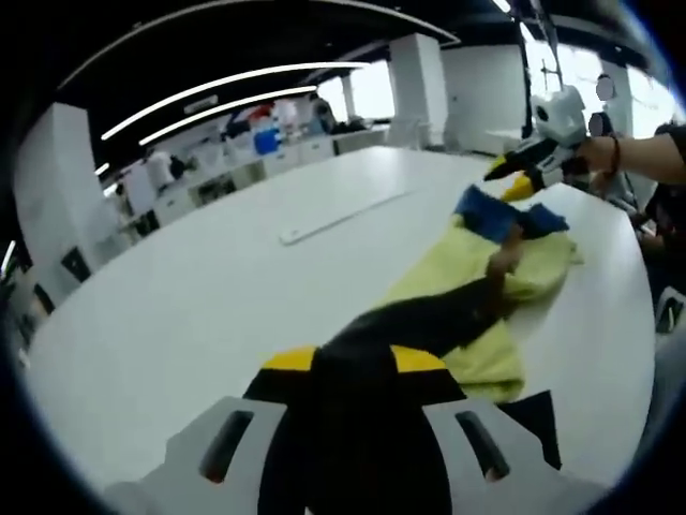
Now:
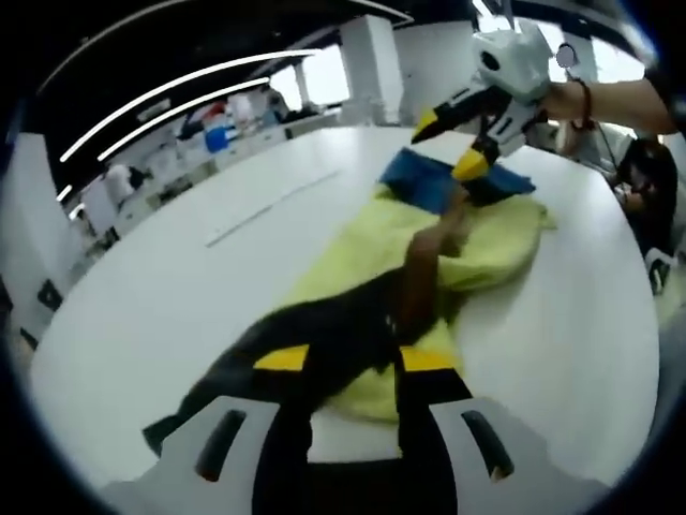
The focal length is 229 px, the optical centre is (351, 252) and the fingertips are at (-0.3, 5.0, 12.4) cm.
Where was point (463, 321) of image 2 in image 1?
[513, 324]
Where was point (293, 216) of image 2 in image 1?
[371, 231]
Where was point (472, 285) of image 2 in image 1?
[520, 297]
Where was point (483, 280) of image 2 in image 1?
[527, 294]
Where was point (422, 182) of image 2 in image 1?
[488, 217]
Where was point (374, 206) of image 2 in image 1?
[454, 232]
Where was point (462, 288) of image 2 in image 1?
[515, 297]
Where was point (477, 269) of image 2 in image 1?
[525, 285]
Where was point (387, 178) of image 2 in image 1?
[462, 210]
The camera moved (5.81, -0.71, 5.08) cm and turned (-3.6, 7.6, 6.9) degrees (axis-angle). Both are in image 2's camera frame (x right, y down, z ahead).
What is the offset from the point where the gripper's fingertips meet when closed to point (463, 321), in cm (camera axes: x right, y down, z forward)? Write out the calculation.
In image 1: (513, 324)
Lens distortion: too large to triangulate
Depth by eye ~ 13.8 cm
Right of the camera ~ 7.7 cm
Down from the camera ~ 4.7 cm
From the fingertips = (right, down, depth) - fingertips = (7.7, 4.7, 13.8) - (-0.3, 5.0, 12.4) = (8.0, -0.3, 1.4) cm
Between the fingers? no
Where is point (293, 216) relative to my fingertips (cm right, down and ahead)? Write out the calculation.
In image 1: (371, 231)
Lens distortion: small
With the camera's turn undone = (371, 231) rotated by (3.6, -7.6, -6.9) degrees = (337, 216)
Parallax in x = 337 - 293 = 44 px
Pixels from centre = 337 - 351 = -14 px
Depth = (focal length * move right - pixels from centre * move ahead) / parallax = (229 * 5.81 - (-14) * 5.08) / 44 = (1330.49 - (-71.12)) / 44 = 1401.61 / 44 = 31.9 cm
Right of the camera ~ -8.3 cm
Down from the camera ~ -5.3 cm
From the fingertips = (right, down, depth) - fingertips = (-8.3, -5.3, 31.9) - (-0.3, 5.0, 12.4) = (-8.0, -10.3, 19.5) cm
Between the fingers? no
